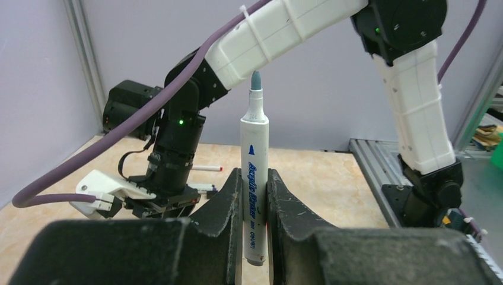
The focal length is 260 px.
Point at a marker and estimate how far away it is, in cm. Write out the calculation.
Position in the image: (254, 121)
Edge pixels: (241, 168), (267, 168)
Size in pixels = 267 - 241 = 26 px
True size: about 1.2 cm
Depth = focal length * true size / size in pixels = 260 * 1.2 / 26 = 12.0 cm
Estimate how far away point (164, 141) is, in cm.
32.2
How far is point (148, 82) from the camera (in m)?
0.70
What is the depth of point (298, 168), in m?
0.61
